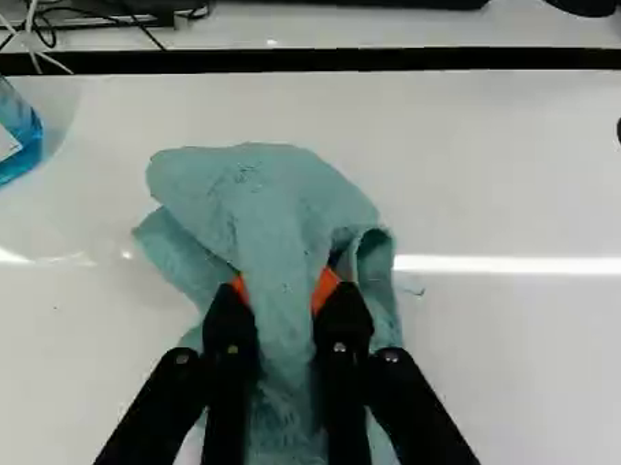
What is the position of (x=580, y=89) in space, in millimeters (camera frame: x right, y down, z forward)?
(250, -133, 315)

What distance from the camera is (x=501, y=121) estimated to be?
0.291m

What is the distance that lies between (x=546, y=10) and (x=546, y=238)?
11.26 inches

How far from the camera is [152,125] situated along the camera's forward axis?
0.874 ft

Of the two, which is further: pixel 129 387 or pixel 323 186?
pixel 129 387

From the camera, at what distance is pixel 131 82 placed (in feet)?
0.937

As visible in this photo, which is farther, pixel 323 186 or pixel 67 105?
pixel 67 105

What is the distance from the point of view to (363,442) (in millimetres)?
99

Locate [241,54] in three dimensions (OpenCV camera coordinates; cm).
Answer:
(-6.7, -17.4, 30.7)

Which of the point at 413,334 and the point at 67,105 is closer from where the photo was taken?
the point at 413,334

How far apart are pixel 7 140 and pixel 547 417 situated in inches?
15.16

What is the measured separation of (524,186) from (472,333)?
4.99 inches

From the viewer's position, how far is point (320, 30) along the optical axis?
0.326 metres

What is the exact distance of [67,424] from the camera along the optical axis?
172 millimetres

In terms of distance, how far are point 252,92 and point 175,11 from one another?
12.8cm

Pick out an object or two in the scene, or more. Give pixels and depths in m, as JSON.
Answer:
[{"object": "green towel", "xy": [271, 205], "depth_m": 0.128}]

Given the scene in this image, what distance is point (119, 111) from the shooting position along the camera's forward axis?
271 mm

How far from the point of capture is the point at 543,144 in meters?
0.283
